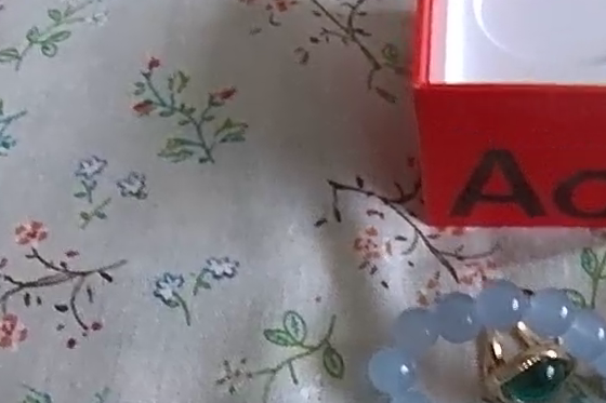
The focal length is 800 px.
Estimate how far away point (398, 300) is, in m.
0.212
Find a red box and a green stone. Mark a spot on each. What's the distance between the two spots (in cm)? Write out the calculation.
Red box: at (506, 155), depth: about 19.7 cm
Green stone: at (537, 384), depth: about 19.2 cm
Gap in the image plane: about 5.7 cm
Depth gap = 19.7 - 19.2 = 0.5 cm
Total distance = sqrt(gap in the image plane^2 + depth gap^2) = sqrt(5.7^2 + 0.5^2) = 5.7 cm
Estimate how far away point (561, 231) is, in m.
0.222
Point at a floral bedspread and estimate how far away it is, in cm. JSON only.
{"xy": [26, 184], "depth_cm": 23.6}
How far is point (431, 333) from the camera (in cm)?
19.7
